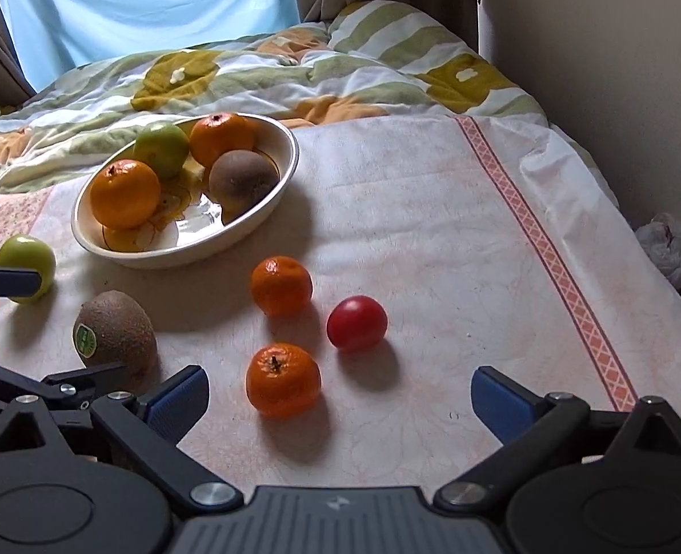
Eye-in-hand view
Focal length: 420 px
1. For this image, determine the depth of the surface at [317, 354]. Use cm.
approximately 24.3 cm
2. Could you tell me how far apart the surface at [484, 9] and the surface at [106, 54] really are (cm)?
approximately 139.3 cm
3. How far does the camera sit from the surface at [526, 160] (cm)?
approximately 34.3 cm
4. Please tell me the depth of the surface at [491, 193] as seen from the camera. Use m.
approximately 0.328 m
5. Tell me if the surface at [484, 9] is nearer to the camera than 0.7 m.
no
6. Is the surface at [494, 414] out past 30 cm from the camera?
no
